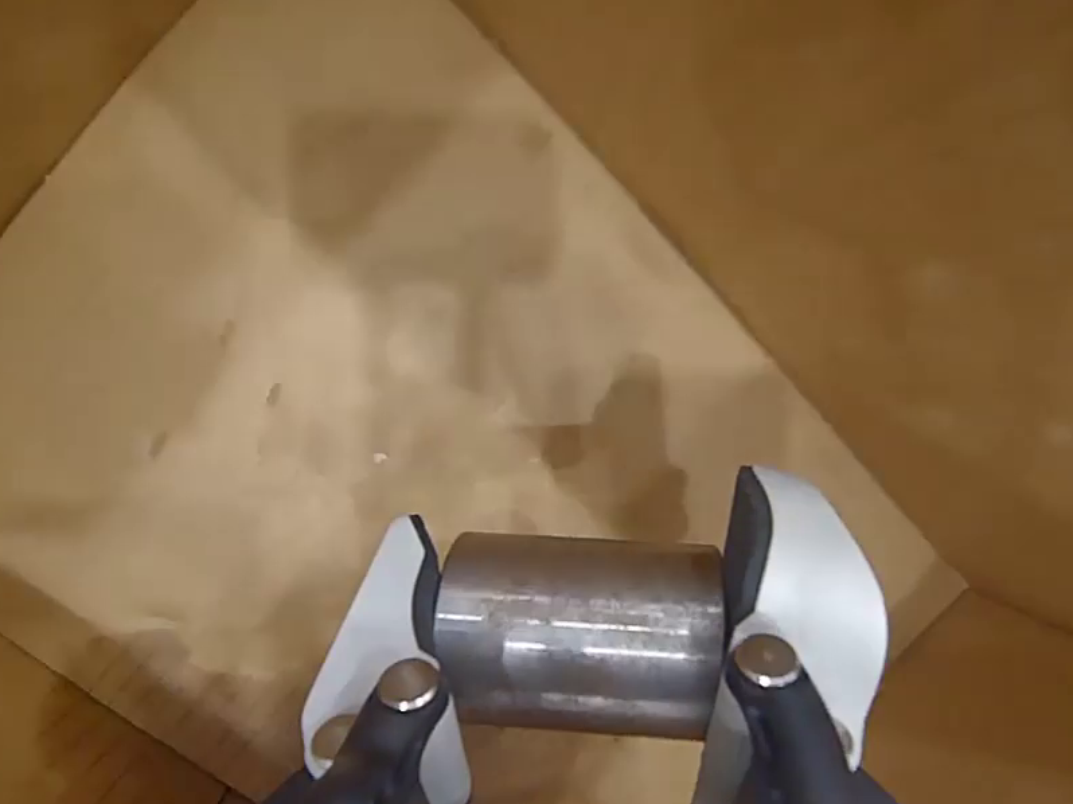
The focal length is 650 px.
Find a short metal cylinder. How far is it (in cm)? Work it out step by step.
Pixel: (600, 636)
Edge pixels: (573, 727), (585, 539)
Apparent span = sqrt((585 - 573)**2 + (727 - 539)**2) = 188 px
Actual span ~ 3.2 cm
Distance = focal length * actual span / apparent span = 650 * 3.2 / 188 = 11.1 cm
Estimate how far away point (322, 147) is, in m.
0.173
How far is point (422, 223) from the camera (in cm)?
18.2
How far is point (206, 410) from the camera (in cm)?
18.1
